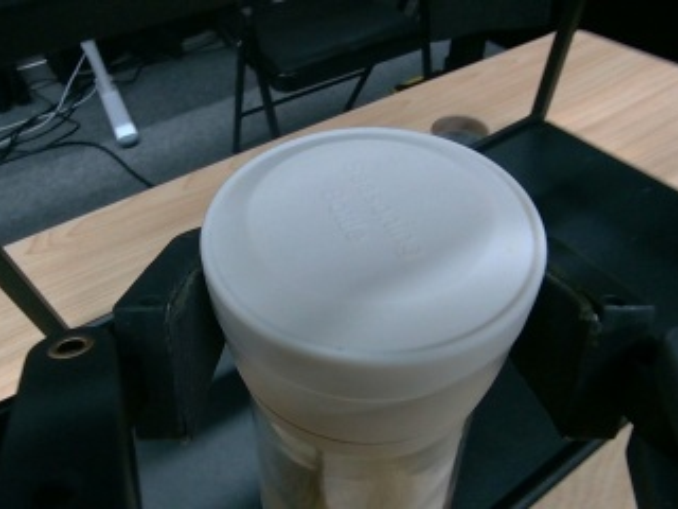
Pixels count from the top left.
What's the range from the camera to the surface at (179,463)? About 22.0 centimeters.
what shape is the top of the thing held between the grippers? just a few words round, like a disc
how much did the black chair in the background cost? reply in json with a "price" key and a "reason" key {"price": null, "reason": "can't tell the price from a photo"}
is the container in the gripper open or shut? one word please shut
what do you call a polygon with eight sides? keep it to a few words an octagon
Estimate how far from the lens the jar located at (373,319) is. About 6.4 centimeters.
